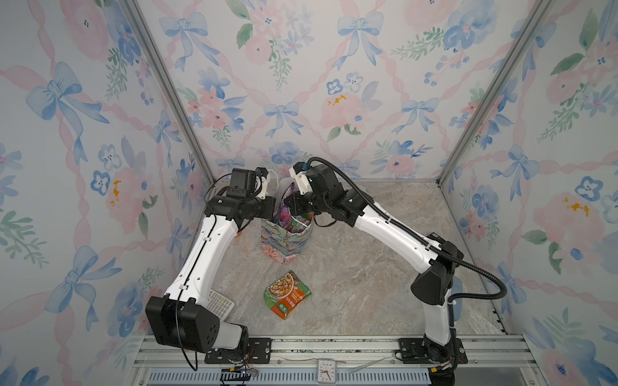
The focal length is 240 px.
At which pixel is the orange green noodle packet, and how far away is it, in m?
(285, 293), 0.862 m
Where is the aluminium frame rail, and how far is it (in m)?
(464, 360), 0.738 m
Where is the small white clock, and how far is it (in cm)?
(326, 368), 70.8 cm
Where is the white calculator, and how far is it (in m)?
(219, 304), 0.834 m
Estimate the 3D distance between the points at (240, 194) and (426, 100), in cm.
82.4
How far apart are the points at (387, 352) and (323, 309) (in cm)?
23.6
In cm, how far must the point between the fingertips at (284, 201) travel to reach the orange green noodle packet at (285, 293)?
34.4
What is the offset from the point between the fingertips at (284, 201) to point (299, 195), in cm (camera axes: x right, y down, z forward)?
5.2, -1.5, -9.0
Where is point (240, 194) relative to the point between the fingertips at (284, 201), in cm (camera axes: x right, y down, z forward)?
-8.5, -1.4, -17.7
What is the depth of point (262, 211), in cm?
68.8
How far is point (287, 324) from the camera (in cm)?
80.7
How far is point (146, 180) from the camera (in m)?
0.779
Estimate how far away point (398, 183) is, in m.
1.233
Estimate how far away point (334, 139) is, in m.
1.088
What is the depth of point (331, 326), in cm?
80.3
